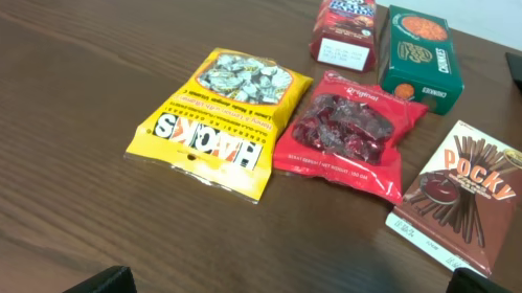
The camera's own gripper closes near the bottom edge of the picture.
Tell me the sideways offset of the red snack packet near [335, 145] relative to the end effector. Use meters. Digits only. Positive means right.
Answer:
0.04
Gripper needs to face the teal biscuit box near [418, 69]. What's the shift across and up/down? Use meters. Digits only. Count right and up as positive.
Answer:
0.13, 0.01
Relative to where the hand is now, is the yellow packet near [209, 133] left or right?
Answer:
left
